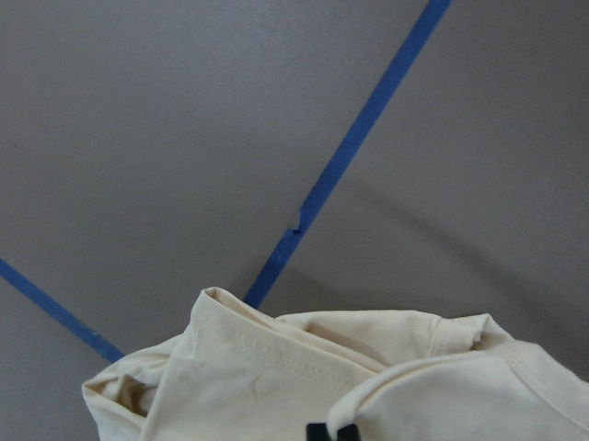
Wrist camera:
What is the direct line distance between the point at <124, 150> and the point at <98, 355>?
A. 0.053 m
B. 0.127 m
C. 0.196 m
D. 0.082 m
B
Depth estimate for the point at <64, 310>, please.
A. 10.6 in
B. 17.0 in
A
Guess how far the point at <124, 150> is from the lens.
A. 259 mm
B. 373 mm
A
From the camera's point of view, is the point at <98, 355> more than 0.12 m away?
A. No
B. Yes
B
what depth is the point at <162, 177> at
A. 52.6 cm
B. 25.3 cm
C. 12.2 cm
B
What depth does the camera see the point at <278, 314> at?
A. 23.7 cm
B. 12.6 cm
A
